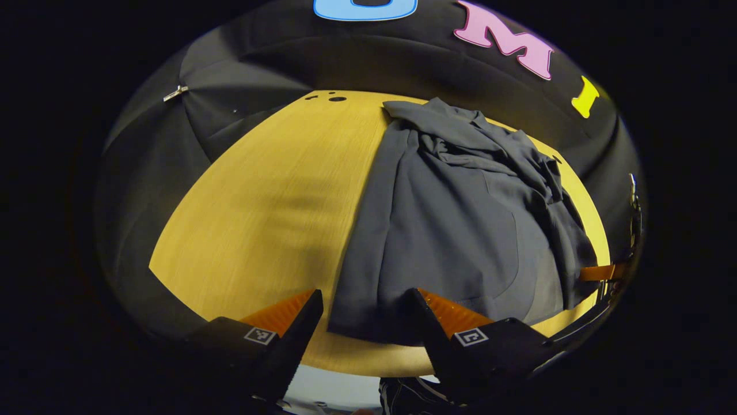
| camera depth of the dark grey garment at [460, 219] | 7.4 inches |
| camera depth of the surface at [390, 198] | 8.1 inches |
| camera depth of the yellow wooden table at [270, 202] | 8.0 inches |
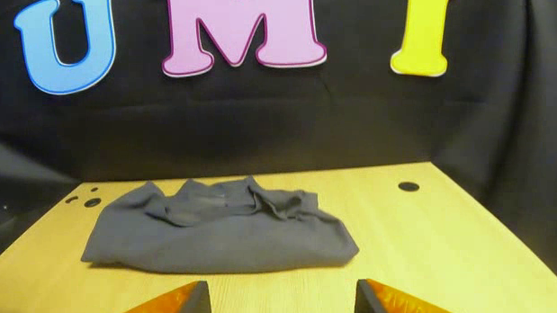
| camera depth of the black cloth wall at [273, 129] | 27.6 inches |
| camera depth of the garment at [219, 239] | 19.7 inches |
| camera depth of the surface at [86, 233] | 21.1 inches |
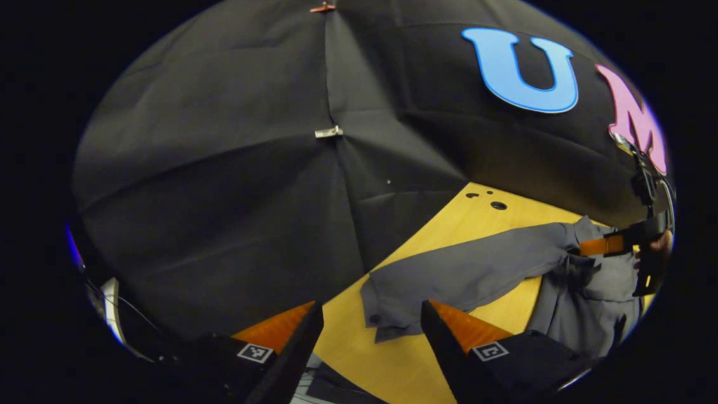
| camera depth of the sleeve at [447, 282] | 11.9 inches |
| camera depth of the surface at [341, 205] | 26.8 inches |
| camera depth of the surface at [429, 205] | 29.4 inches |
